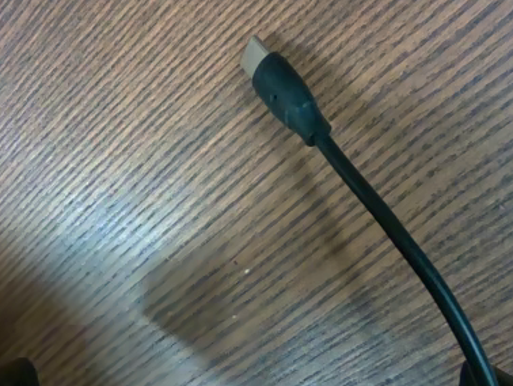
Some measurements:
the moulded plug at (280, 83) above/below tool axis (wrist cam)	59 mm up
end effector lateral offset to the moulded plug at (280, 83)	5 mm right
fingertip plane to the moulded plug at (280, 83)	26 mm
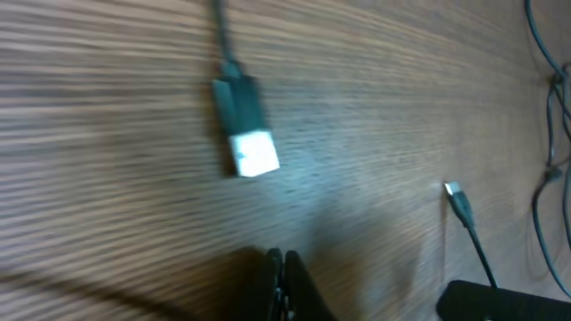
the flat plug at (245, 134) above/below tool axis (wrist cam)	42 mm up
end effector lateral offset to the flat plug at (245, 134)	11 mm left
fingertip plane to the smaller plug at (455, 194)	80 mm
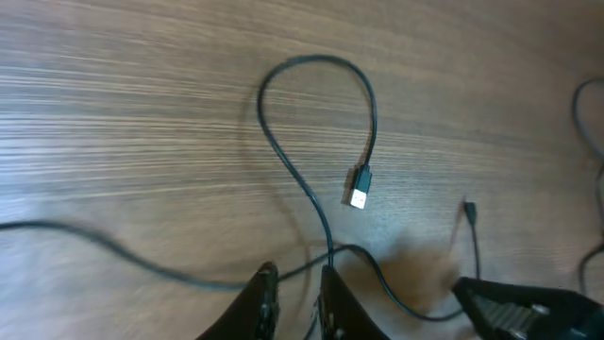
end effector lateral offset to the small plug at (469, 212)	162 mm right
fingertip plane to the small plug at (469, 212)	177 mm
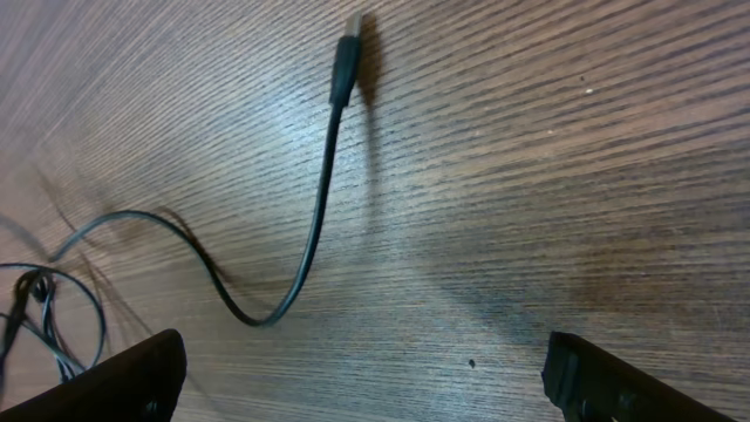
end effector lateral offset to the small plug at (347, 53)	8 mm left
fingertip plane to the small plug at (347, 53)	59 mm
